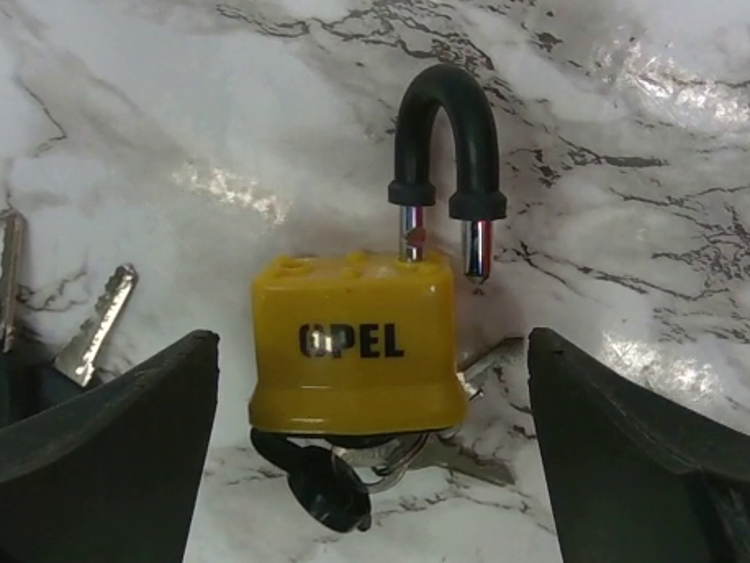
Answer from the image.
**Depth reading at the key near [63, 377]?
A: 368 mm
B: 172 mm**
B

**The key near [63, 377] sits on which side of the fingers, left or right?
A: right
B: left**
B

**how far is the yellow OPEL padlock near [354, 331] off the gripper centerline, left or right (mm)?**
Left: 3 mm.

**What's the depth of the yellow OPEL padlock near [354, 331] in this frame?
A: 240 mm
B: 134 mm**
B

